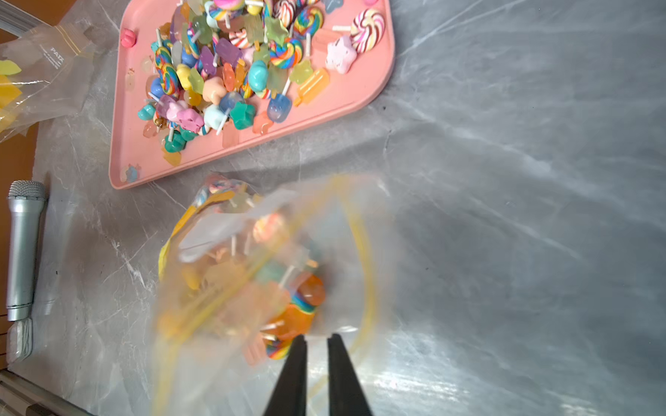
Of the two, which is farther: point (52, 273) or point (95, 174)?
point (52, 273)

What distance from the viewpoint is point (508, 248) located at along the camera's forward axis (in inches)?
5.60

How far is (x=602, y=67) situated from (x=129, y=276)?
17.58 inches

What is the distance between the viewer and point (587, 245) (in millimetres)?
130

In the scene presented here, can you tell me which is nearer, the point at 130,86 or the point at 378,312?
the point at 378,312

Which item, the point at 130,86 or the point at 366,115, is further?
the point at 130,86

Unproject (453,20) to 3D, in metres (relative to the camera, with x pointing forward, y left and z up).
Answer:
(0.167, -0.078, 0.113)

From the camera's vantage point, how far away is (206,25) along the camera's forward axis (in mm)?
221

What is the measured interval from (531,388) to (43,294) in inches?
26.50

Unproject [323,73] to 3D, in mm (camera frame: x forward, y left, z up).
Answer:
(197, 8, 99)

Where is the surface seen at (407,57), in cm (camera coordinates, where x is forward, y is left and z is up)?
(17.7, -5.1, 9.7)

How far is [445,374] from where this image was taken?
0.487 feet

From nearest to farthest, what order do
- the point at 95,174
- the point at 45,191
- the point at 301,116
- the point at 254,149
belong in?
1. the point at 301,116
2. the point at 254,149
3. the point at 95,174
4. the point at 45,191

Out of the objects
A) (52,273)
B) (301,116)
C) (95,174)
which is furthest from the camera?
(52,273)

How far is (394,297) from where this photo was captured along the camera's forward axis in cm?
16.4

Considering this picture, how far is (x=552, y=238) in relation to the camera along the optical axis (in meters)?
0.14

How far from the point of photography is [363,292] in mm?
173

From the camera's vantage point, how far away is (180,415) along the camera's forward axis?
23.5cm

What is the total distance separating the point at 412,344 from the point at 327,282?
0.07m

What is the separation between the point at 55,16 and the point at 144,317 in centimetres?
77.2

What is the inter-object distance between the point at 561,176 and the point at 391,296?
109 millimetres

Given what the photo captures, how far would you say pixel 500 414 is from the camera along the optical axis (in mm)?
137

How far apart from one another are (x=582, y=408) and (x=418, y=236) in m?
0.10
